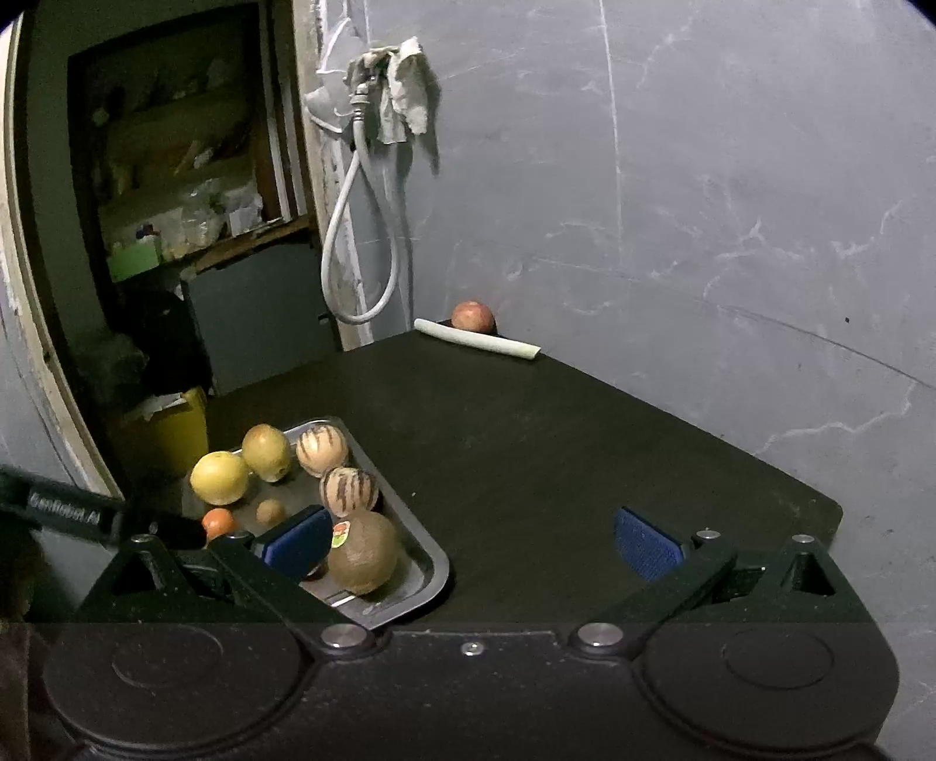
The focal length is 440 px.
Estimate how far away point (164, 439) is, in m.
1.46
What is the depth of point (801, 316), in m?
0.30
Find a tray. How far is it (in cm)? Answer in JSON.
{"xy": [436, 570], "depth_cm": 30.2}
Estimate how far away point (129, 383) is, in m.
1.30
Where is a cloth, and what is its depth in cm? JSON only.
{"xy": [403, 88], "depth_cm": 56.6}
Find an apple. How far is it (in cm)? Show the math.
Pixel: (472, 316)
Edge pixels: (452, 311), (495, 321)
Size in the image = √((495 - 452)² + (321 - 311)²) = 44 px
True size ≈ 7.2 cm
Depth = focal length × true size / size in the image = 440 × 7.2 / 44 = 72.0 cm
